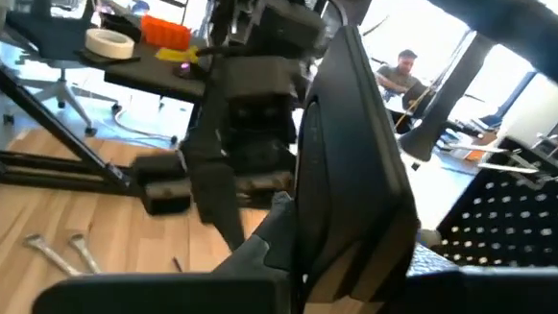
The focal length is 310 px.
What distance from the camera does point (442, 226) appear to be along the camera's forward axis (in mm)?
418

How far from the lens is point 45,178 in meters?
0.594

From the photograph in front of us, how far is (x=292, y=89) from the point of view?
8.48 inches

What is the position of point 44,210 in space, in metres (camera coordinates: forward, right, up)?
(0.550, -0.407, -0.093)

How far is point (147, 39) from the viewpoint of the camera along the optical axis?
3.519 ft

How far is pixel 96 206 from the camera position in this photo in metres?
0.595

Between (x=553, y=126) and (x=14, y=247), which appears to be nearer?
(x=14, y=247)

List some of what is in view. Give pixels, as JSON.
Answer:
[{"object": "broad black slab", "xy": [354, 162]}]

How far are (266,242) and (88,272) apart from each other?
53.2 cm

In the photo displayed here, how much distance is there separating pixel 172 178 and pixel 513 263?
37.1cm

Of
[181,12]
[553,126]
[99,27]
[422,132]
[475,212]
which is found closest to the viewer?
[475,212]

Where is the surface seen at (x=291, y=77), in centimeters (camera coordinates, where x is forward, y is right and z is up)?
(22.1, 0.9, 5.7)

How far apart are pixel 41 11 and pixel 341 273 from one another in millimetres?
2539

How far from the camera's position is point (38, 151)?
644mm

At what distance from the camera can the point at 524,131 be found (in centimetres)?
422.5

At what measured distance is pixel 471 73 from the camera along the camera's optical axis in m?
1.728

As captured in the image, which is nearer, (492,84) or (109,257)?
(109,257)

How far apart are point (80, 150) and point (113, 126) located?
1.754 metres
